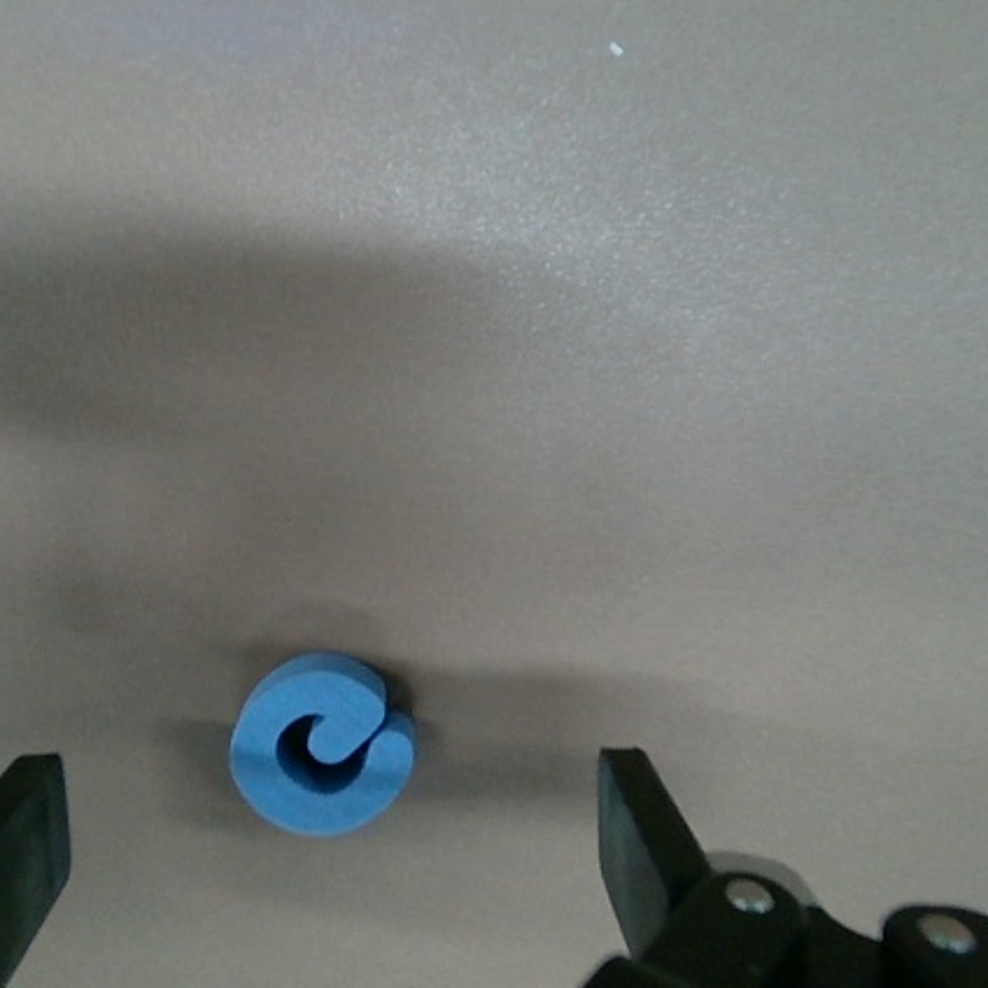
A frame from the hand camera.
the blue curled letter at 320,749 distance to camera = 6.2 in.
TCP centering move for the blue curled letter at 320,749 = Left by 0.1 in / up by 0.2 in.
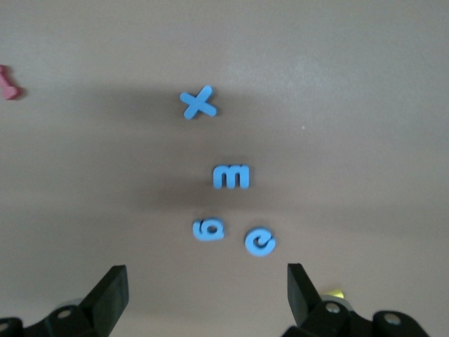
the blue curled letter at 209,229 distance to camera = 11.9 in.
